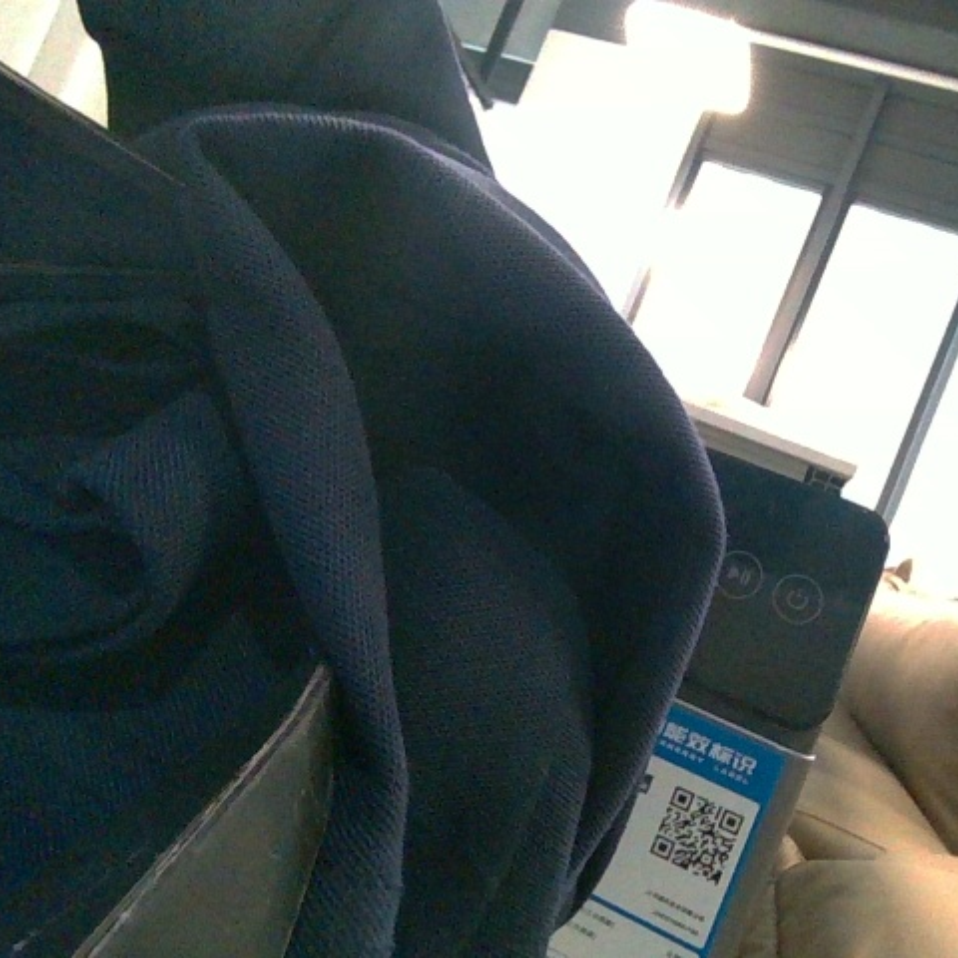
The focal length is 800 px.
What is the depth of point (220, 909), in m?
0.07
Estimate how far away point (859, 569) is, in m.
0.28
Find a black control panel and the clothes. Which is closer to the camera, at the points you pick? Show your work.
Black control panel: pixel (797, 601), depth ≈ 28.4 cm
Clothes: pixel (346, 499), depth ≈ 9.3 cm
Comparison: 9.3 < 28.4
Answer: clothes
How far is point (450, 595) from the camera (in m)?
0.12
